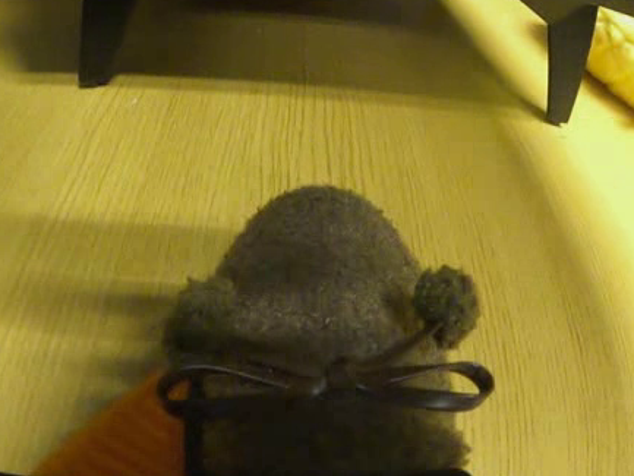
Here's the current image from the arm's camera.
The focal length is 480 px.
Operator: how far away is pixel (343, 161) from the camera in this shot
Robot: 9.7 in
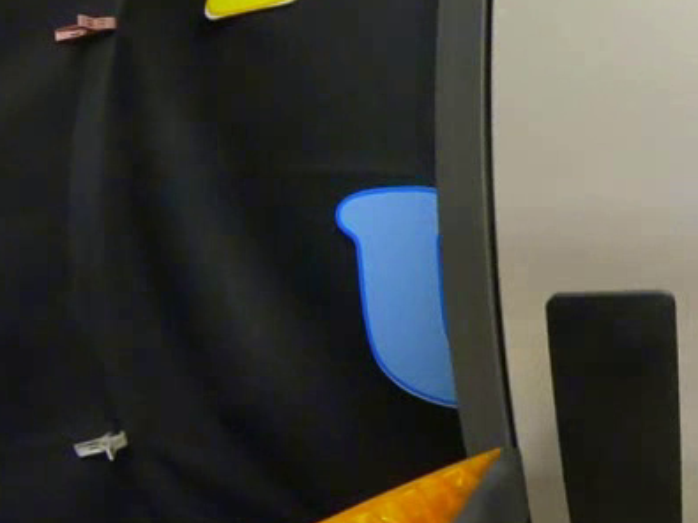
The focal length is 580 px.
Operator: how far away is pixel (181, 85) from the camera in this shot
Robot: 29.9 in
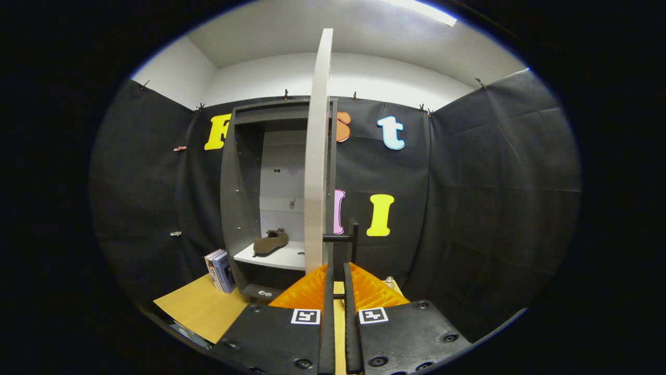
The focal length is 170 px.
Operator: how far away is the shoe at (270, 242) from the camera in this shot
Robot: 22.4 in
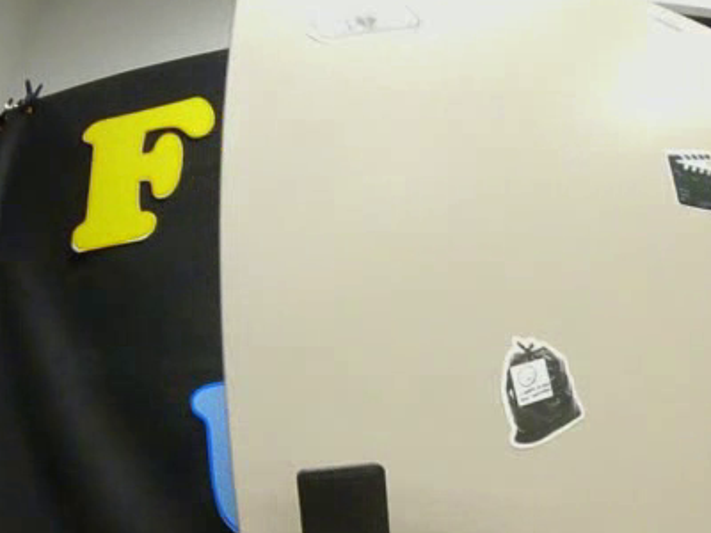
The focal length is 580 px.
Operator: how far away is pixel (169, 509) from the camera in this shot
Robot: 29.8 in
